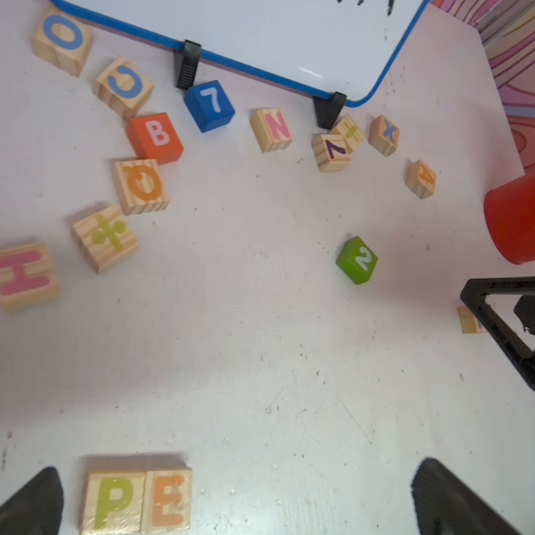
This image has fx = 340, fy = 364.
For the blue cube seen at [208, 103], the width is 31 mm.
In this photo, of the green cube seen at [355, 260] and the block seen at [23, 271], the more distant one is the green cube.
